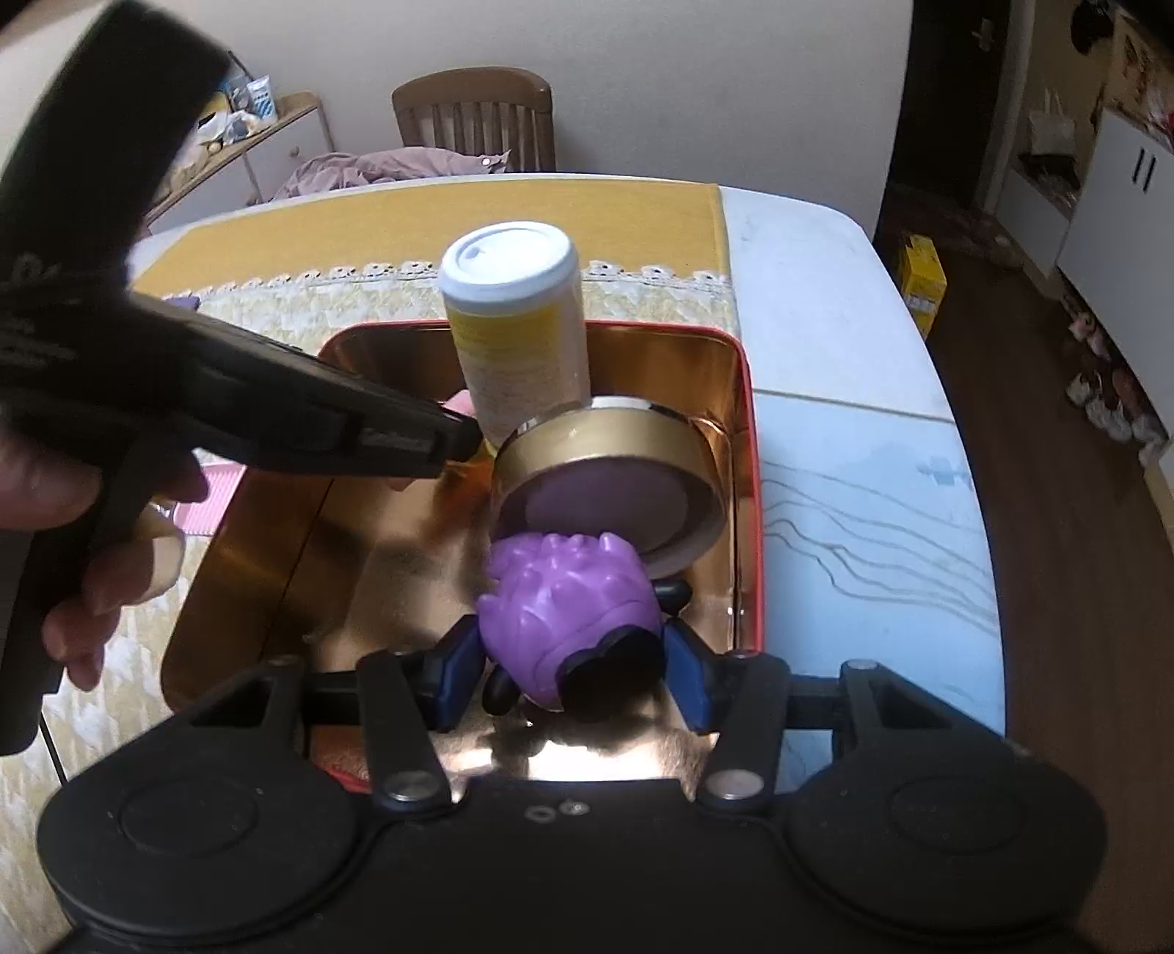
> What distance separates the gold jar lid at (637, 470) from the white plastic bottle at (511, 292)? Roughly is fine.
0.06 m
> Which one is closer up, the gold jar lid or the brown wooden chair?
the gold jar lid
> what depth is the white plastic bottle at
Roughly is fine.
0.15 m
